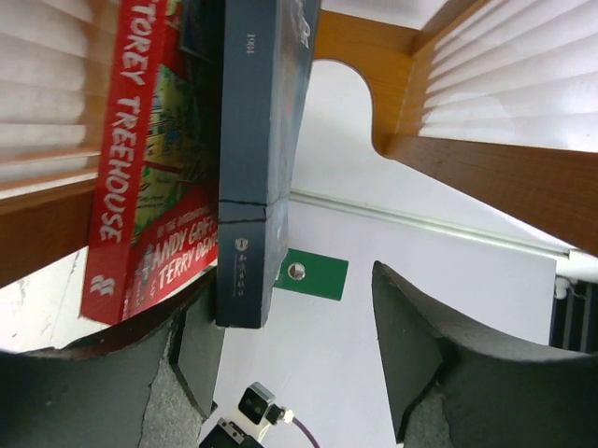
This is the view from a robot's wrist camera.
Question: Which side of the red book at (x=152, y=232) would I tap, right or left as seen in the image, to move it farther from the dark blue book at (x=268, y=33)?
Answer: right

Question: To tow the red book at (x=152, y=232) toward the nearer side edge of the picture, do you pull it left?
Answer: yes

Question: If you cropped rows off the top of the photo one at a time, which of the dark blue book at (x=268, y=33) or the red book at (x=152, y=232) would disappear first?
Answer: the dark blue book

Question: If the robot must leave behind whichever item appears nearer the top of the photo, which of the red book at (x=152, y=232) or the dark blue book at (x=268, y=33) does it take?
Answer: the red book

